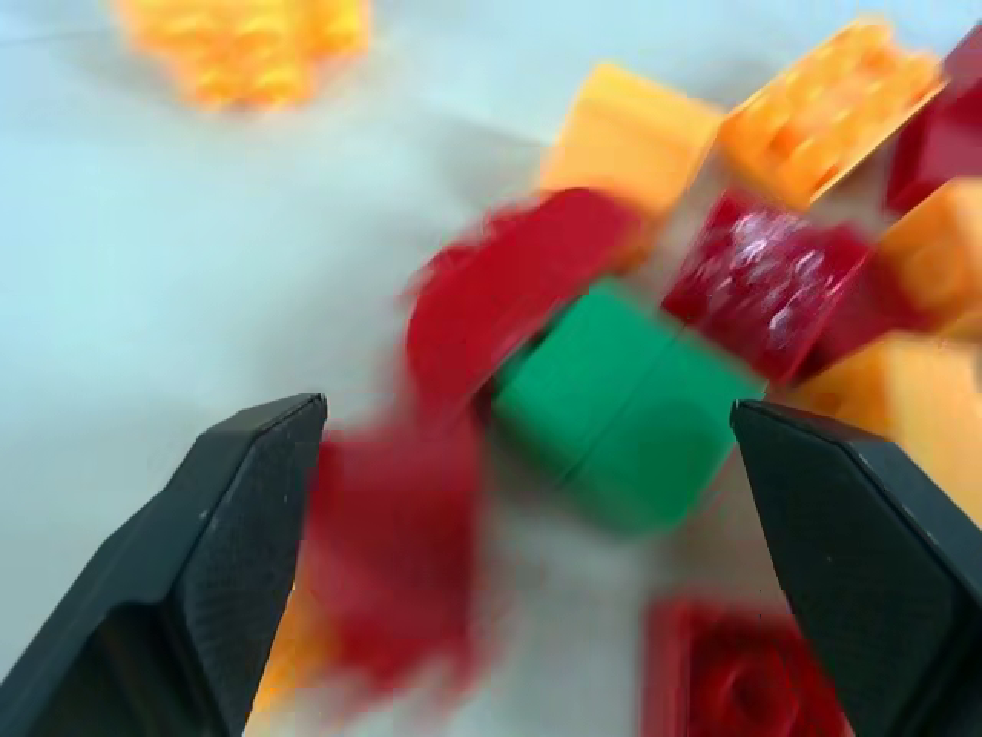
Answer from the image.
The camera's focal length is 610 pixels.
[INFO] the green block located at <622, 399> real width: 4 centimetres
